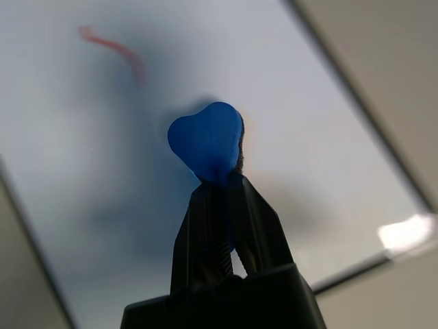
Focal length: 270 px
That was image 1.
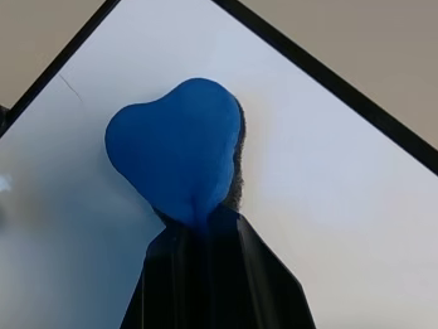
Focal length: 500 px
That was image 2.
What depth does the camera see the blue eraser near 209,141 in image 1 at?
Depth: 13.6 cm.
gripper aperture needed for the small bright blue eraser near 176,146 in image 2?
About 3.8 cm, judging by the image.
